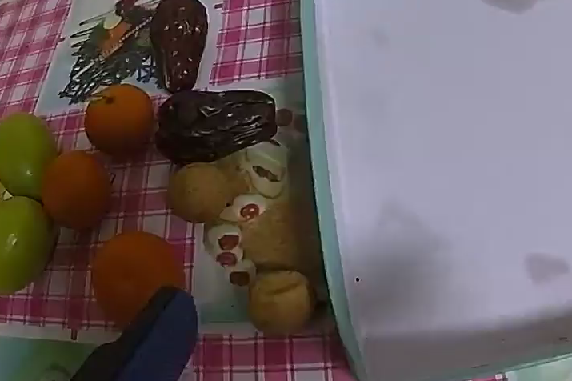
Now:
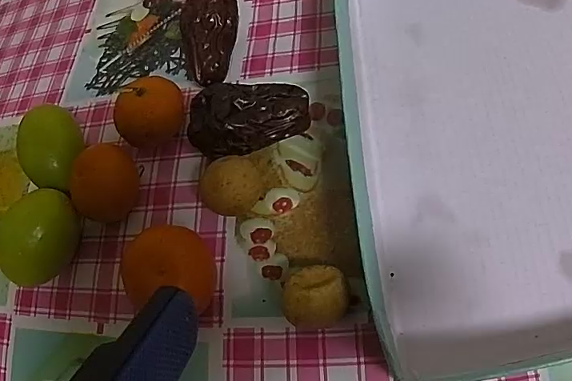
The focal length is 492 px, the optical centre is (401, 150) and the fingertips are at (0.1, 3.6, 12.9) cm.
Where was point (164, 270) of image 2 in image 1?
[133, 276]
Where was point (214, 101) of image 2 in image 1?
[181, 108]
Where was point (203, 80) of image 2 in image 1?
[172, 87]
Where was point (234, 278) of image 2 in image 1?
[202, 284]
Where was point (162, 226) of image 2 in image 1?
[132, 233]
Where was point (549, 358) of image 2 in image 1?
[516, 361]
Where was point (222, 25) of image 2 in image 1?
[191, 32]
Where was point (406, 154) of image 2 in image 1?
[371, 158]
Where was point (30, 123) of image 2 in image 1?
[4, 131]
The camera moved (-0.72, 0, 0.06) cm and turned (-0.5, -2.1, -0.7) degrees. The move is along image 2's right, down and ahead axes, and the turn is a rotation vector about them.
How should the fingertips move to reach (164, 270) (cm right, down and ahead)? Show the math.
Match in image 1: (133, 276)
Lens distortion: too large to triangulate
Estimated depth ≈ 16.3 cm
Right of the camera ≈ -8.7 cm
Down from the camera ≈ 4.4 cm
Offset = (right, down, depth) - fingertips = (-8.7, 4.4, 16.3) - (0.1, 3.6, 12.9) = (-8.8, 0.8, 3.4) cm
Between the fingers? no
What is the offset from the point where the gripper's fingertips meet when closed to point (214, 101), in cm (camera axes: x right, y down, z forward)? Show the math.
Match in image 1: (181, 108)
Lens distortion: too large to triangulate
Estimated depth ≈ 19.6 cm
Right of the camera ≈ -7.9 cm
Down from the camera ≈ -2.1 cm
Offset = (right, down, depth) - fingertips = (-7.9, -2.1, 19.6) - (0.1, 3.6, 12.9) = (-8.0, -5.7, 6.7) cm
Between the fingers? no
